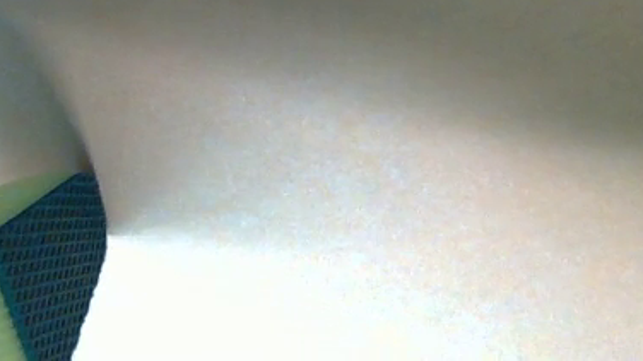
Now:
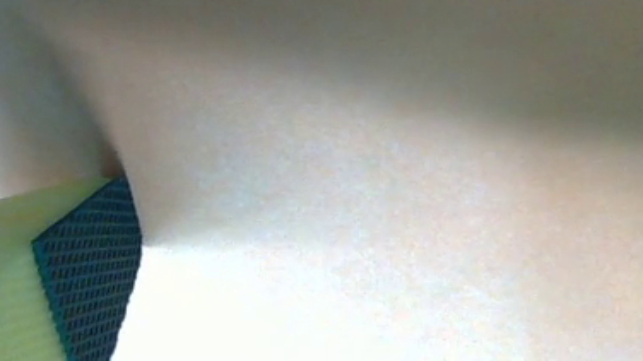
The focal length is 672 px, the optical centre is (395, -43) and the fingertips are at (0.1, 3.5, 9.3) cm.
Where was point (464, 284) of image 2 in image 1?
[473, 280]
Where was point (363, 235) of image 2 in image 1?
[358, 229]
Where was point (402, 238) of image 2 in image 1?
[402, 233]
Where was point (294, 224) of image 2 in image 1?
[280, 217]
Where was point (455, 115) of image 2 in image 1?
[460, 122]
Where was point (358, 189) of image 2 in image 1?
[352, 185]
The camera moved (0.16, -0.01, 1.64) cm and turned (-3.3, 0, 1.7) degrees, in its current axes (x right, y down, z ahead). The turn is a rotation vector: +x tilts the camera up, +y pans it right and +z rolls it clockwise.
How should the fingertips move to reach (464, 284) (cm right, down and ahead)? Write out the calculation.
Same point in image 1: (473, 280)
Lens distortion: small
Without the rotation = (473, 280) rotated by (3.3, 0, -1.7) degrees = (480, 231)
Disparity in y = 231 − 284 = -53 px
Pixels from centre = 231 − (-43) = 274 px
Depth = (focal length × move down − pixels from centre × move ahead) ÷ disparity = (672 × (-0.01) − 274 × 1.64) ÷ (-53) = (-6.72 − 449.36) ÷ (-53) = -456.08 ÷ (-53) = 8.6 cm
Right of the camera = (x − centre x) × depth ÷ focal length = (464 − 395) × 8.6 ÷ 672 = 0.9 cm
Down from the camera = (y − centre y) × depth ÷ focal length = (284 − (-43)) × 8.6 ÷ 672 = 4.2 cm
Offset = (right, down, depth) − fingertips = (0.9, 4.2, 8.6) − (0.1, 3.5, 9.3) = (0.8, 0.7, -0.7) cm
Is that point where the fingertips would close? yes
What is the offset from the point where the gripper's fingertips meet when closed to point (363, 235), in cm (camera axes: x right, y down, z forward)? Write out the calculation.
Same point in image 1: (358, 229)
Lens distortion: small
Without the rotation = (358, 229) rotated by (3.3, 0, -1.7) degrees = (366, 186)
Disparity in y = 186 − 235 = -49 px
Pixels from centre = 186 − (-43) = 229 px
Depth = (focal length × move down − pixels from centre × move ahead) ÷ disparity = (672 × (-0.01) − 229 × 1.64) ÷ (-49) = (-6.72 − 375.56) ÷ (-49) = -382.28 ÷ (-49) = 7.8 cm
Right of the camera = (x − centre x) × depth ÷ focal length = (363 − 395) × 7.8 ÷ 672 = -0.4 cm
Down from the camera = (y − centre y) × depth ÷ focal length = (235 − (-43)) × 7.8 ÷ 672 = 3.2 cm
Offset = (right, down, depth) − fingertips = (-0.4, 3.2, 7.8) − (0.1, 3.5, 9.3) = (-0.5, -0.3, -1.5) cm
Is that point where the fingertips would close? yes
